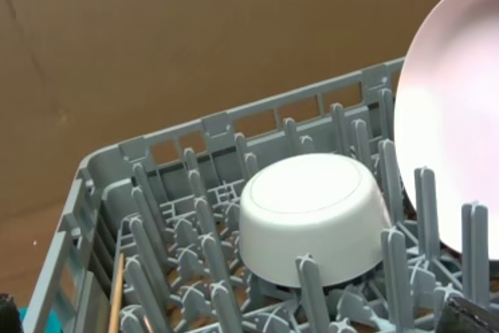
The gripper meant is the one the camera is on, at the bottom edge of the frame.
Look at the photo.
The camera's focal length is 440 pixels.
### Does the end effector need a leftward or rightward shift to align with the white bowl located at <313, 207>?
right

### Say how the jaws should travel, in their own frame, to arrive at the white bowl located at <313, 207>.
Right by 55 millimetres; down by 75 millimetres; forward by 174 millimetres

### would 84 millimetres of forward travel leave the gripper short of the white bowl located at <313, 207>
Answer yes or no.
Yes

